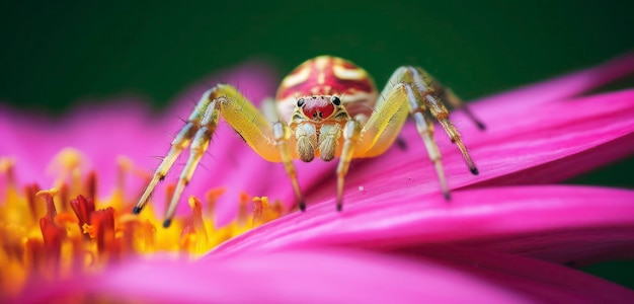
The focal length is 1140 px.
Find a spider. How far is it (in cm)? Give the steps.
Pixel: (318, 123)
Endpoints: (172, 144), (461, 101)
Size in pixels = √((461 - 172)² + (144 - 101)²) = 292 px
True size ≈ 1.6 cm
Depth = focal length × true size / size in pixels = 1140 × 1.6 / 292 = 6.2 cm
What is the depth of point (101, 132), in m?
0.086
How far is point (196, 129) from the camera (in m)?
0.059
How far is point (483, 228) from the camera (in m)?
0.049
